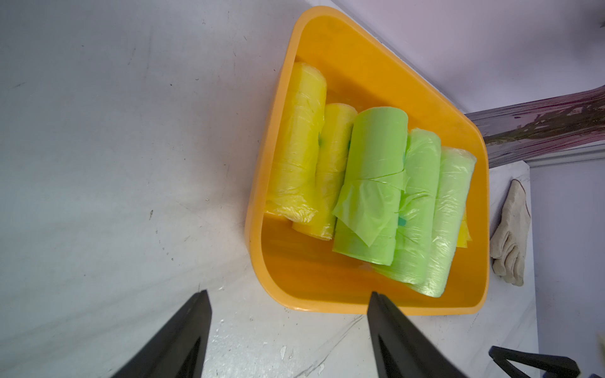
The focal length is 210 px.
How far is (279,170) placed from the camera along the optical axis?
0.570 ft

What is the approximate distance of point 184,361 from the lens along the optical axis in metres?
0.076

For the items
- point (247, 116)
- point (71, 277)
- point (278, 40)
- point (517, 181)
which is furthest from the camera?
point (517, 181)

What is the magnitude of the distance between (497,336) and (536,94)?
0.479 m

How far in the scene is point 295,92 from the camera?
189 mm

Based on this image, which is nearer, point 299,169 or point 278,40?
point 299,169

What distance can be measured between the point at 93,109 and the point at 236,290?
0.179m

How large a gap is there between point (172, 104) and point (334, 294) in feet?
0.687

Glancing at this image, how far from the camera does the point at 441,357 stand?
6.2cm

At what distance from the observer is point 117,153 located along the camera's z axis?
0.164 metres

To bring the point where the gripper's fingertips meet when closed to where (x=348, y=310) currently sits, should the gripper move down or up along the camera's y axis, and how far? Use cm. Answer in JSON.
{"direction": "down", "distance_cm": 4.2}

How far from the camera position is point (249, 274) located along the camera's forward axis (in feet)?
0.672

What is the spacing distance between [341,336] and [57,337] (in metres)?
0.249

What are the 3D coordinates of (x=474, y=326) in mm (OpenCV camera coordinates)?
(334, 248, 400)

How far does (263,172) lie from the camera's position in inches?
5.86

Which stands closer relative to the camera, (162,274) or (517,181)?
(162,274)

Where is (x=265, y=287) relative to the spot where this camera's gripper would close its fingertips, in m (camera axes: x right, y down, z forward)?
(-0.022, 0.012, 0.046)

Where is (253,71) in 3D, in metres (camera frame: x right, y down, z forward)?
(-0.048, -0.116, 0.227)

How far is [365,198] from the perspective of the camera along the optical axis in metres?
0.171

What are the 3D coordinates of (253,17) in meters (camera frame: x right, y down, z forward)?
(-0.050, -0.173, 0.232)

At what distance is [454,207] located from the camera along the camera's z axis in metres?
0.220

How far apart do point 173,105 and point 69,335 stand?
173mm

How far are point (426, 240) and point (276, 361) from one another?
18.2 cm

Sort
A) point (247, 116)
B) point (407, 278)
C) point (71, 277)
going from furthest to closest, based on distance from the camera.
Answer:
point (247, 116) > point (407, 278) > point (71, 277)

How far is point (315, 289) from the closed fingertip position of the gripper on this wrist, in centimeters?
9.1

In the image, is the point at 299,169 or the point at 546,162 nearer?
the point at 299,169

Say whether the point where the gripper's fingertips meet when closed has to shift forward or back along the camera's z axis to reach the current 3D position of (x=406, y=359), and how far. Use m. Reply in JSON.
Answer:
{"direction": "back", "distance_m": 0.028}
